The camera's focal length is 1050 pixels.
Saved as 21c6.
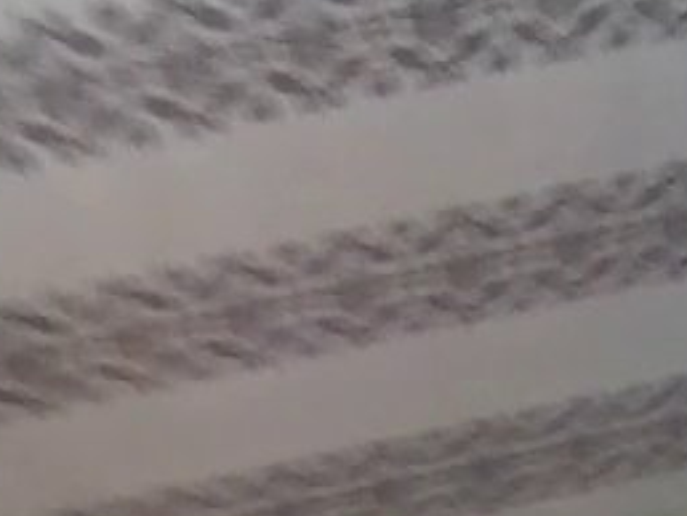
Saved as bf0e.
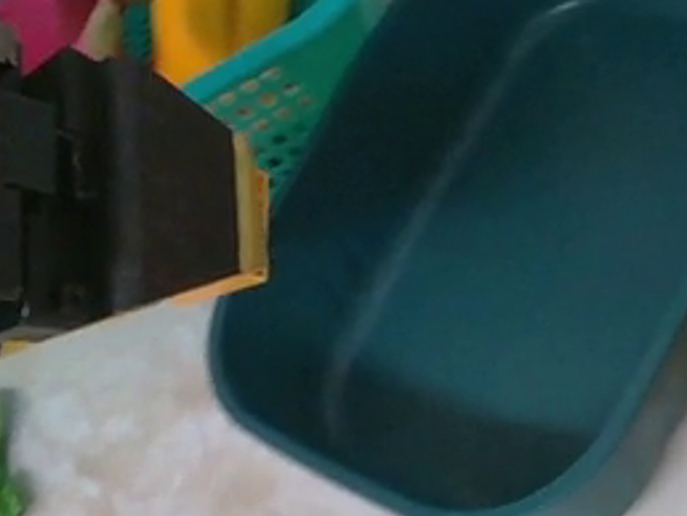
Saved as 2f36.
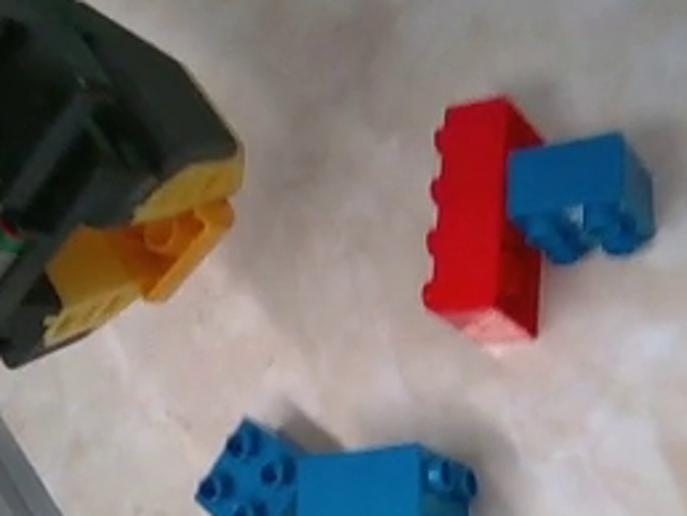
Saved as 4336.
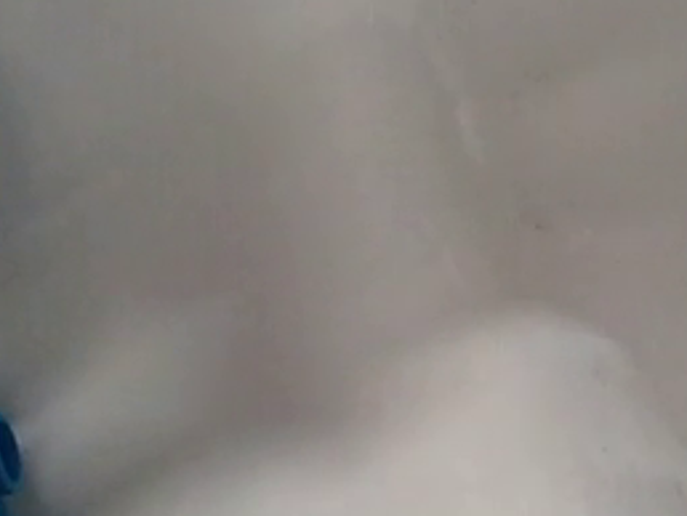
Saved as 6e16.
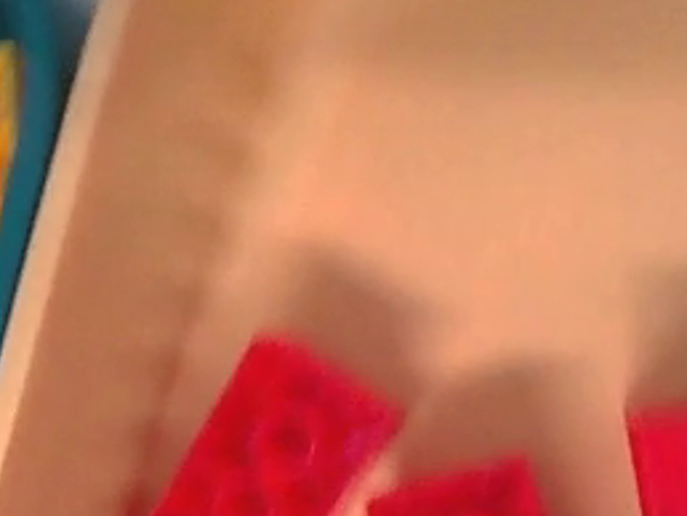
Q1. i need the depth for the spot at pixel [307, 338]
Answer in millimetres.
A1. The estimated depth of the spot at pixel [307, 338] from the camera is 222mm.

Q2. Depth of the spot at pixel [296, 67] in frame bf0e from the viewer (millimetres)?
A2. In camera coordinates, the spot at pixel [296, 67] in frame bf0e has a depth of 393mm.

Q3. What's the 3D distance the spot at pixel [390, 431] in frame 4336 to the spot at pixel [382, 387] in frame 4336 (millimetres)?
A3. As the crow flies, the spot at pixel [390, 431] in frame 4336 to the spot at pixel [382, 387] in frame 4336 is 6mm.

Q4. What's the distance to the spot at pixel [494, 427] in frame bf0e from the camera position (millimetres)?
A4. From where the picture was taken, the spot at pixel [494, 427] in frame bf0e is about 371mm away.

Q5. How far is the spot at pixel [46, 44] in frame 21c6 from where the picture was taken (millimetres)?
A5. In camera coordinates, the spot at pixel [46, 44] in frame 21c6 has a depth of 488mm.

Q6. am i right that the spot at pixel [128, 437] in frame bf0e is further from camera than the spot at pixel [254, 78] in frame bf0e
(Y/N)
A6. Y

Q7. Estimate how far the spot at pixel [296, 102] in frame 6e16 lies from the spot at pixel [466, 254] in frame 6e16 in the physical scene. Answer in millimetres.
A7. Going straight from the spot at pixel [466, 254] in frame 6e16 to the spot at pixel [296, 102] in frame 6e16 covers 48mm.

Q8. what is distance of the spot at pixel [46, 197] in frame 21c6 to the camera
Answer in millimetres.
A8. The camera's distance to the spot at pixel [46, 197] in frame 21c6 comes out to 515mm.

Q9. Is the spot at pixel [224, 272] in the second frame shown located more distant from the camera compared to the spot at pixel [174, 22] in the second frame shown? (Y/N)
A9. N

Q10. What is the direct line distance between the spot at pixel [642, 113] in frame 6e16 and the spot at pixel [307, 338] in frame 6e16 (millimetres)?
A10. Going straight from the spot at pixel [642, 113] in frame 6e16 to the spot at pixel [307, 338] in frame 6e16 covers 81mm.

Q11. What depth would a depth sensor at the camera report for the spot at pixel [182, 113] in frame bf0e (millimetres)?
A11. Relative to the camera, the spot at pixel [182, 113] in frame bf0e sits at a depth of 250mm.

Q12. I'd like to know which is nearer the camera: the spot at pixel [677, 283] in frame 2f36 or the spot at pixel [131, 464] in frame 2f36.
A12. The nearer to the camera, of the spot at pixel [677, 283] in frame 2f36 and the spot at pixel [131, 464] in frame 2f36, is the spot at pixel [677, 283] in frame 2f36.

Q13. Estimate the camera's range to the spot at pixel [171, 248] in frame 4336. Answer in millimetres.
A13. Looking through the camera, the spot at pixel [171, 248] in frame 4336 is about 122mm away.

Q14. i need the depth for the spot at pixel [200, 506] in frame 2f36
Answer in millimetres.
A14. The spot at pixel [200, 506] in frame 2f36 lies at roughly 344mm from the camera.

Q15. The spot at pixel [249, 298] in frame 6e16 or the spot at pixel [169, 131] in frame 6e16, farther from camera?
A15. Measured from the camera, the farther of the spot at pixel [249, 298] in frame 6e16 and the spot at pixel [169, 131] in frame 6e16 is the spot at pixel [249, 298] in frame 6e16.

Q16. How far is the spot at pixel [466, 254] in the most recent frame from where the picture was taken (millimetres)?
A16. Looking through the camera, the spot at pixel [466, 254] in the most recent frame is about 217mm away.

